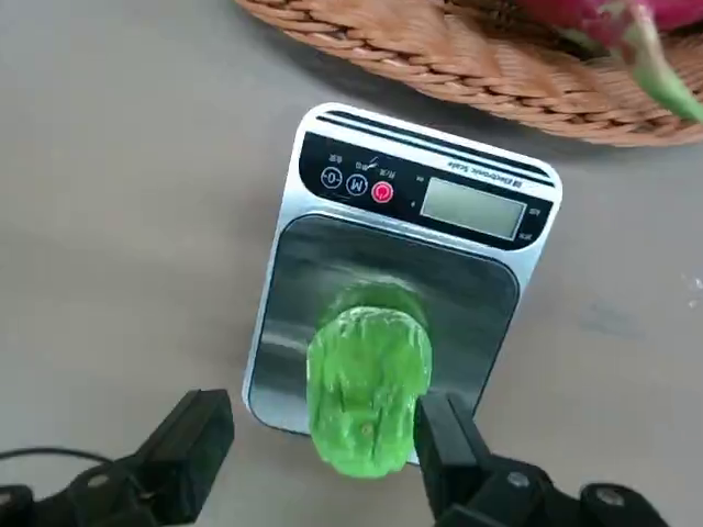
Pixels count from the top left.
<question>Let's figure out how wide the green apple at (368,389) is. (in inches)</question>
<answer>2.3</answer>
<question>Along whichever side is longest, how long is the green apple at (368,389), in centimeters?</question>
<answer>10.1</answer>
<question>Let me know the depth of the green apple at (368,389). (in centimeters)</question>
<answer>18.5</answer>
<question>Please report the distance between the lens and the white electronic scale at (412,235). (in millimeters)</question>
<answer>239</answer>
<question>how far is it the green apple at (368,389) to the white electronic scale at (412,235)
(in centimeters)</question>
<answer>9.3</answer>
